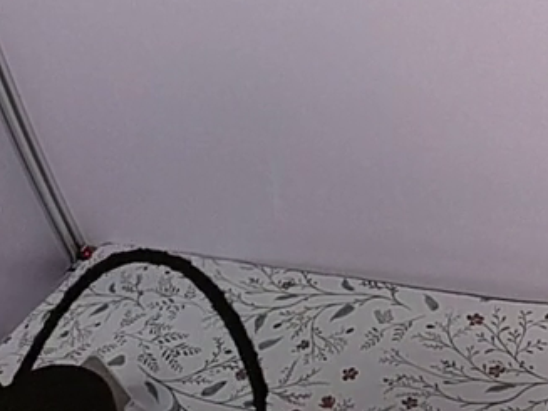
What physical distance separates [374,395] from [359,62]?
321 millimetres

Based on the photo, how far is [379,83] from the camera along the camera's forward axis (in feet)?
1.761

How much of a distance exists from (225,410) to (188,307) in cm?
18.5

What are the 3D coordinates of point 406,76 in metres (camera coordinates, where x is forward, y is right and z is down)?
(0.520, 0.123, -0.123)

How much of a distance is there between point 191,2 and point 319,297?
365 mm

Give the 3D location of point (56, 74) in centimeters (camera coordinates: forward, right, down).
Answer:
(75.1, -30.7, -18.3)

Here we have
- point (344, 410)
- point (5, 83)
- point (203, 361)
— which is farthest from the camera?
point (5, 83)

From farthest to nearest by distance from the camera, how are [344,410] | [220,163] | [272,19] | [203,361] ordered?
[220,163] → [203,361] → [272,19] → [344,410]

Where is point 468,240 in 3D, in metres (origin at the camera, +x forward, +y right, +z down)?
(0.584, 0.207, 0.037)

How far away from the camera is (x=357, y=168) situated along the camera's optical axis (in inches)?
23.76

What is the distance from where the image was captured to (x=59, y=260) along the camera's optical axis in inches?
36.69

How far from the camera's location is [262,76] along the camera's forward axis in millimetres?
598

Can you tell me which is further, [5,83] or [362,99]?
[5,83]

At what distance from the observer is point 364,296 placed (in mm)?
649

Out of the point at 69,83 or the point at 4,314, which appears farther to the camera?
the point at 4,314

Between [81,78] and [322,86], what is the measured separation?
1.157ft

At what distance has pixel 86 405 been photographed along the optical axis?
9.24 inches

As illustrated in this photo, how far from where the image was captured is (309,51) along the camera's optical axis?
21.84 inches

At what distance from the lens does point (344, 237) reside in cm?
66.7

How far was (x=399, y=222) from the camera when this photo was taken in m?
0.614

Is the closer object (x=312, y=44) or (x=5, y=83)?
(x=312, y=44)

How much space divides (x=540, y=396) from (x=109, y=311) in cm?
55.2

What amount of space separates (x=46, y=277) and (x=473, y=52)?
2.473 feet
